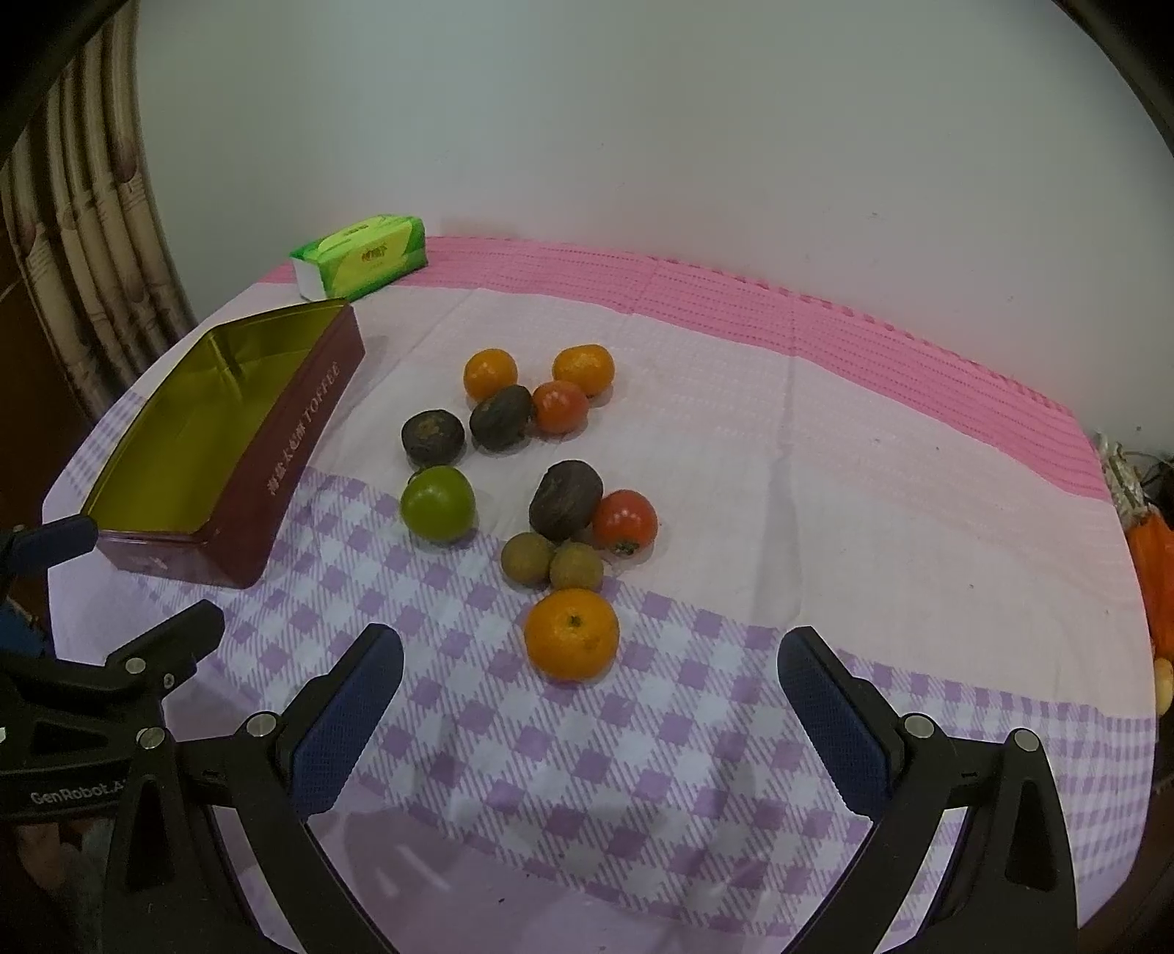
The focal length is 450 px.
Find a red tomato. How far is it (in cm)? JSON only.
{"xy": [624, 519], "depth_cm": 20.2}
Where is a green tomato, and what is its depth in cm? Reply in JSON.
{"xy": [438, 504], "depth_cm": 20.1}
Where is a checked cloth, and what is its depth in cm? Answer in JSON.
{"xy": [734, 733], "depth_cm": 16.4}
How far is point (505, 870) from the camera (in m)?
0.127
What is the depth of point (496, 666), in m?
0.181
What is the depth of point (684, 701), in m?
0.174
